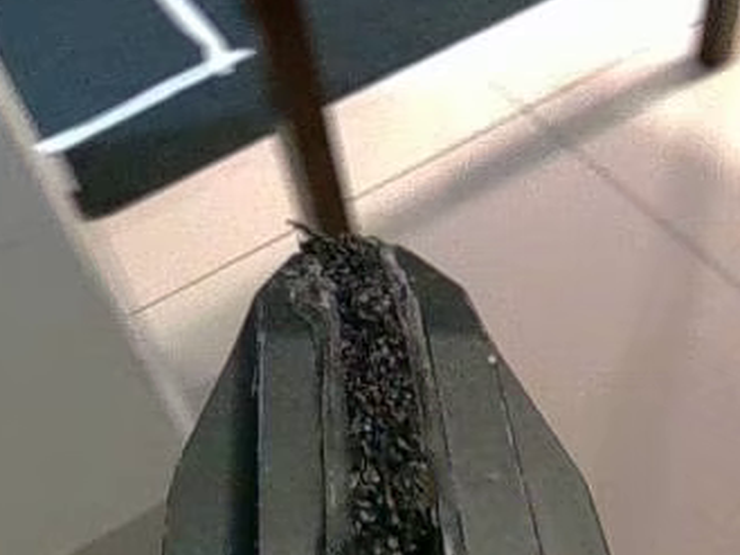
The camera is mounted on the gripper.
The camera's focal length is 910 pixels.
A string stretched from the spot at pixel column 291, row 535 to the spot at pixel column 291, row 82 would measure 80.3 centimetres.
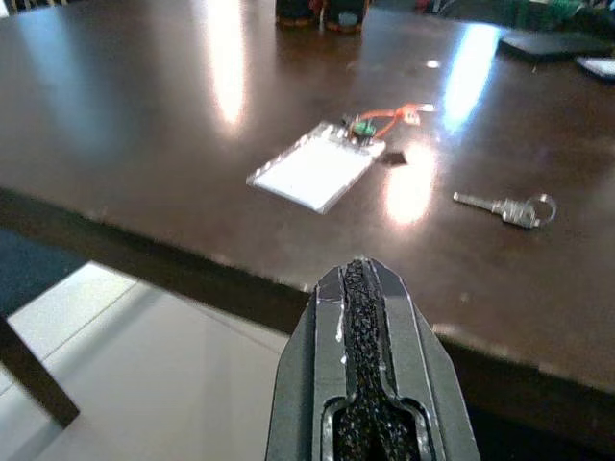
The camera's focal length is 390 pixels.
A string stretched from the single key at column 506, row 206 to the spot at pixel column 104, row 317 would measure 107.5 centimetres.
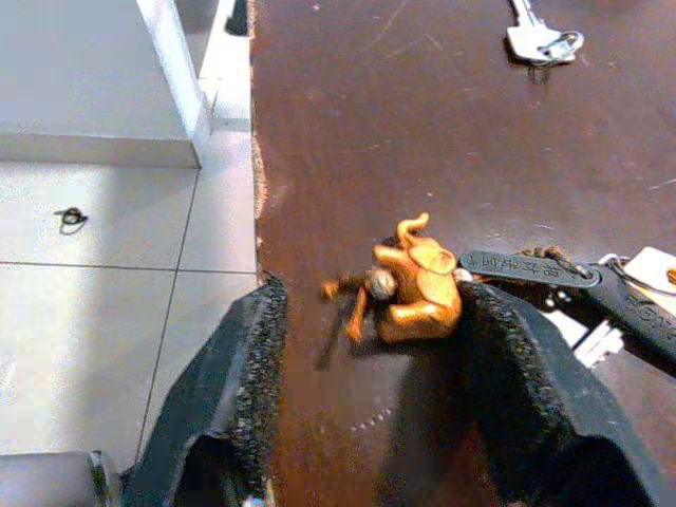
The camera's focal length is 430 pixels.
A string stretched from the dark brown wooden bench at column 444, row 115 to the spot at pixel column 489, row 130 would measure 1.6 centimetres.
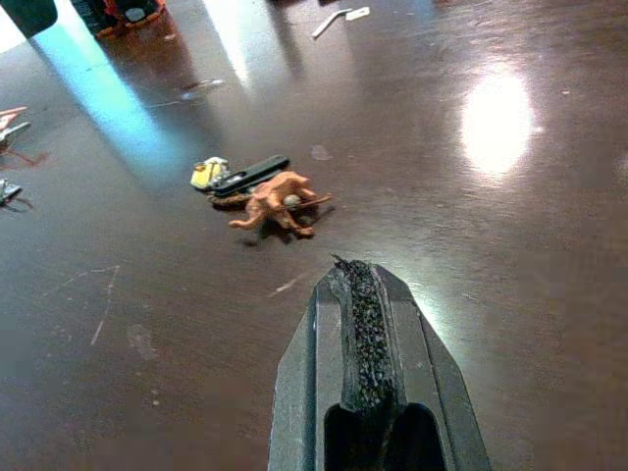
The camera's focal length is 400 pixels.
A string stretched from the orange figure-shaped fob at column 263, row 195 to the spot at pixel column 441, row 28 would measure 19.8 centimetres.
